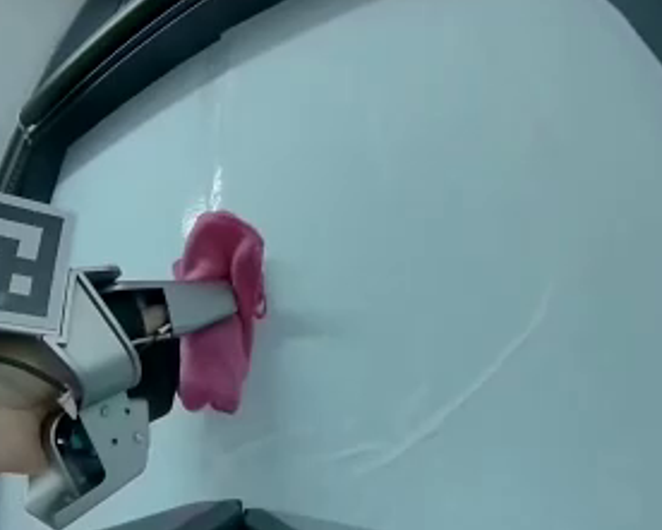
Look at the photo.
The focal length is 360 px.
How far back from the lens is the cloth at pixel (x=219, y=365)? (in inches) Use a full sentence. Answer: The range from the camera to the cloth at pixel (x=219, y=365) is 8.7 in.
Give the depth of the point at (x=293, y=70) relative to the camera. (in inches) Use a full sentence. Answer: The distance from the camera to the point at (x=293, y=70) is 14.8 in.
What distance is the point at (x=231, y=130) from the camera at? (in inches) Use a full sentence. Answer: The camera is separated from the point at (x=231, y=130) by 14.8 in.
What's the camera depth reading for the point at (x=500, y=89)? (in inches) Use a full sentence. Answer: The point at (x=500, y=89) has a depth from the camera of 10.6 in.
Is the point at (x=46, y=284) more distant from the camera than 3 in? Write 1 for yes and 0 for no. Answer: 1
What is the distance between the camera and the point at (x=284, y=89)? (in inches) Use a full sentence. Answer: Along the camera's viewing axis, the point at (x=284, y=89) is 14.5 in out.
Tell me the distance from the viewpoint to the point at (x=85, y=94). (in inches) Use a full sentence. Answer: In camera coordinates, the point at (x=85, y=94) has a depth of 19.3 in.
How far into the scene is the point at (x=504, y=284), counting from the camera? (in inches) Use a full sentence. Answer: The estimated depth of the point at (x=504, y=284) from the camera is 8.4 in.
